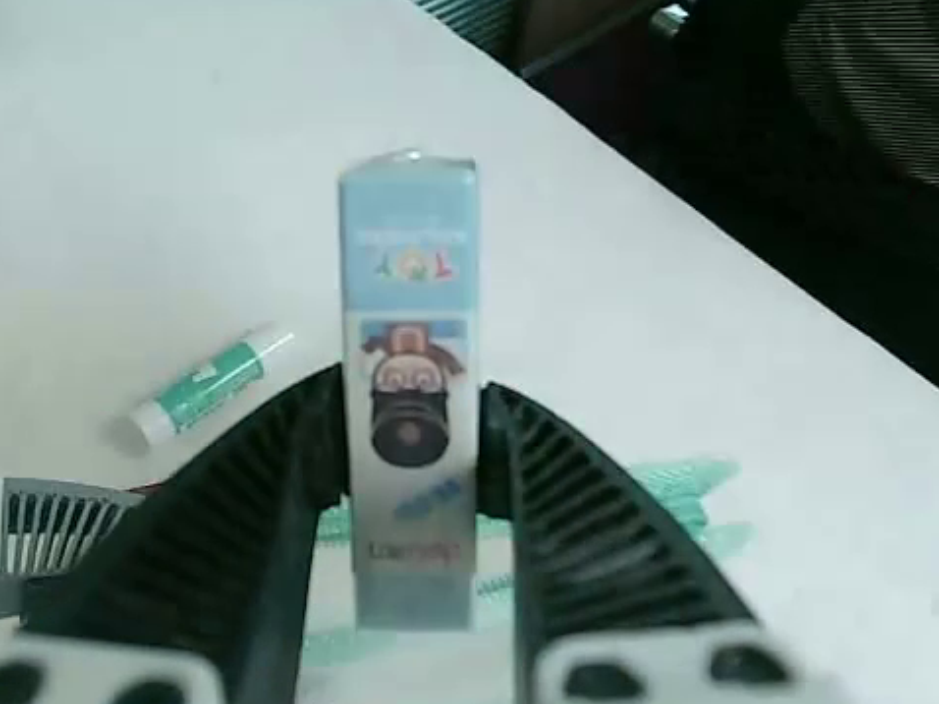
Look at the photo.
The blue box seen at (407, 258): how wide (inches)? 0.7 inches
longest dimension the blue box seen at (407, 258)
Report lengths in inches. 2.8 inches
